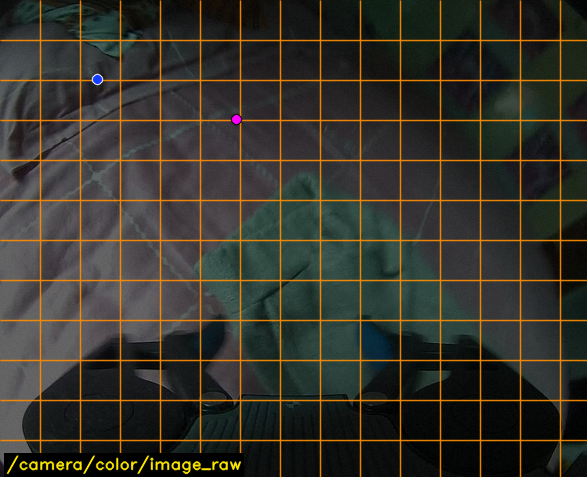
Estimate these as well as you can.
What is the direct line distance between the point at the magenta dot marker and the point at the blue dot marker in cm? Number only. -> 19.4
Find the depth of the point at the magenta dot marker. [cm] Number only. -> 30.5
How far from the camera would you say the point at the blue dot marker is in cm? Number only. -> 20.3
